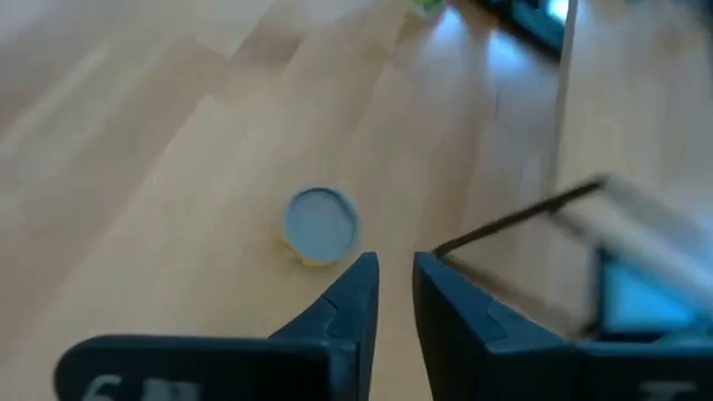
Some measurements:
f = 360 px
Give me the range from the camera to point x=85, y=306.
9.5 inches
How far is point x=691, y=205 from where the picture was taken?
11.4 inches
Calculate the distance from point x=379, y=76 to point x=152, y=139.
9.7 inches
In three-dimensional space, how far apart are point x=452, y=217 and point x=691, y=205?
7.7 inches
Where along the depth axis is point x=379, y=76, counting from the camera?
16.3 inches
